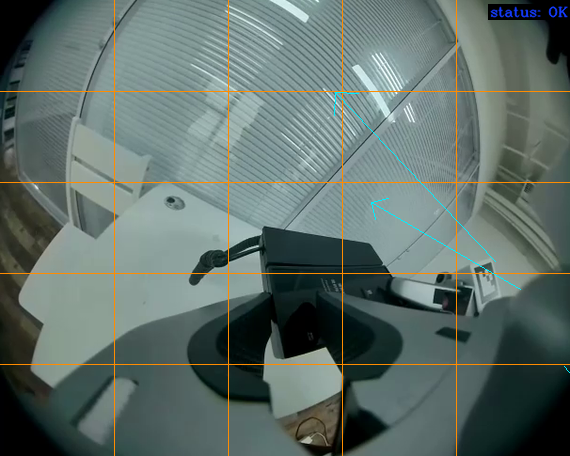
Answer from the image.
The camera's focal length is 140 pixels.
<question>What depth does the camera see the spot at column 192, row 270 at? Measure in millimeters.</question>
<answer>approximately 289mm</answer>
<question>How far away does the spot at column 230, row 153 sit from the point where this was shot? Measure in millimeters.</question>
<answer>approximately 434mm</answer>
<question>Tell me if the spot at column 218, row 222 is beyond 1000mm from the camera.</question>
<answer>nope</answer>
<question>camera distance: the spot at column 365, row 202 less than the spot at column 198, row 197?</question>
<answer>nope</answer>
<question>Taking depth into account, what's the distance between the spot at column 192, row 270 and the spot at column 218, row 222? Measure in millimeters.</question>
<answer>approximately 207mm</answer>
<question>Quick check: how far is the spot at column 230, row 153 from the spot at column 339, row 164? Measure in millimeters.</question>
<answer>approximately 409mm</answer>
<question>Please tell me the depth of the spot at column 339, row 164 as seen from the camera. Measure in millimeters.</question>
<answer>approximately 516mm</answer>
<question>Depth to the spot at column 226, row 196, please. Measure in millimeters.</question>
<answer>approximately 524mm</answer>
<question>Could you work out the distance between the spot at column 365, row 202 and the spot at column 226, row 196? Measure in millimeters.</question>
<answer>approximately 639mm</answer>
